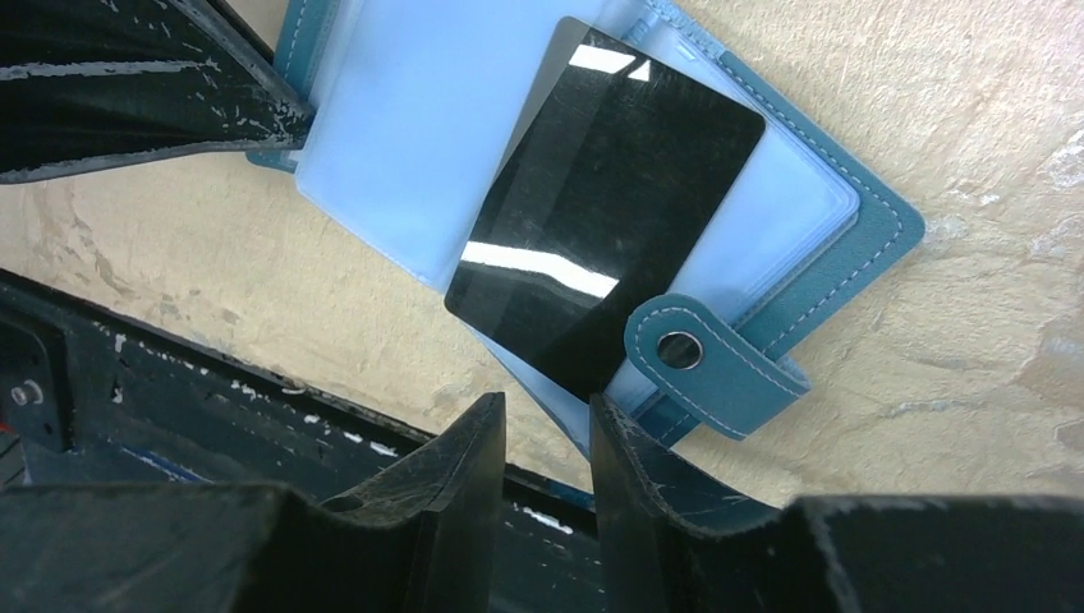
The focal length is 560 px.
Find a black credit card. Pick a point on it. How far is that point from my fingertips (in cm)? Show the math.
Where the fingertips would meet: pixel (545, 412), depth ≈ 14.8 cm
Black credit card: pixel (634, 141), depth ≈ 12.7 cm
Ahead = object depth − fingertip depth = 12.7 − 14.8 = -2.1 cm
Right of the fingertips ≈ 2.1 cm
Down from the fingertips ≈ -6.6 cm
Distance = √(ahead² + right² + down²) = √((-2.1)² + 2.1² + (-6.6)²) = 7.2 cm
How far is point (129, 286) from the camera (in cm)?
24.2
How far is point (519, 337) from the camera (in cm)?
15.5
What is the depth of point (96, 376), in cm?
26.6
